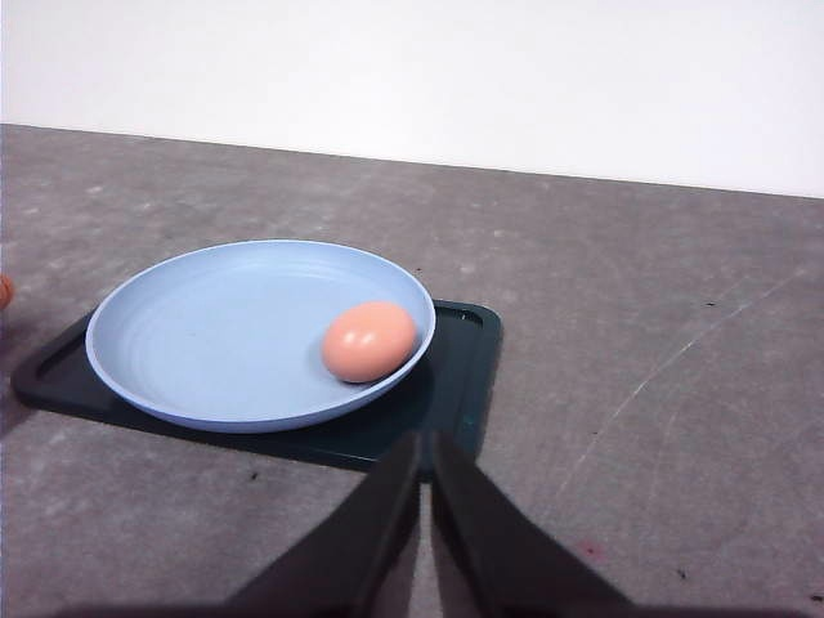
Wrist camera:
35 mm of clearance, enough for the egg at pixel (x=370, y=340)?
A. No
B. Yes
A

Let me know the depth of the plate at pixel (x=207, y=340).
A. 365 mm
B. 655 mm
A

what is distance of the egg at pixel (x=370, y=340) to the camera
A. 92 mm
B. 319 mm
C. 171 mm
B

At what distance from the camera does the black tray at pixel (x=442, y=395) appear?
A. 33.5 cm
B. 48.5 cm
A

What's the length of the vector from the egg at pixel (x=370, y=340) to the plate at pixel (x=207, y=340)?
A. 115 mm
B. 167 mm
A

